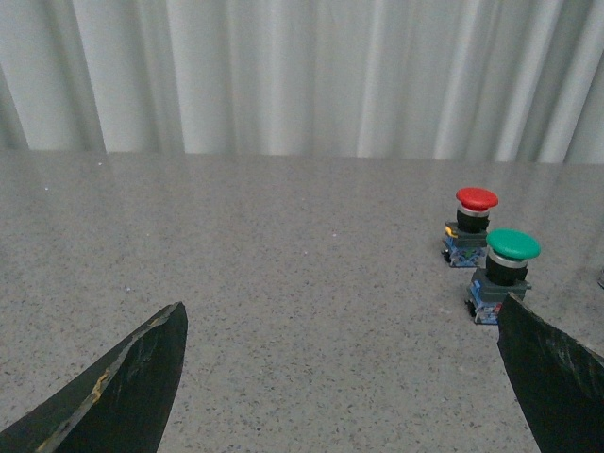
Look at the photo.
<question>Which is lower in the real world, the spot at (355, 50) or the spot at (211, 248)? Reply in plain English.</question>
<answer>It's the spot at (211, 248).</answer>
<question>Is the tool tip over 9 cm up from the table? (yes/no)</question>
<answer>yes</answer>
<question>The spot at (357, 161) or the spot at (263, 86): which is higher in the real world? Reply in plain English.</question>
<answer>It's the spot at (263, 86).</answer>
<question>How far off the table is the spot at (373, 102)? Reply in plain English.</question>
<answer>Its height is 10.0 cm.</answer>
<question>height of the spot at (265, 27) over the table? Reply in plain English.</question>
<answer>It's 21.1 cm up.</answer>
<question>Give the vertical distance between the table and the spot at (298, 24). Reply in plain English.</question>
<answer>It's 21.5 cm up.</answer>
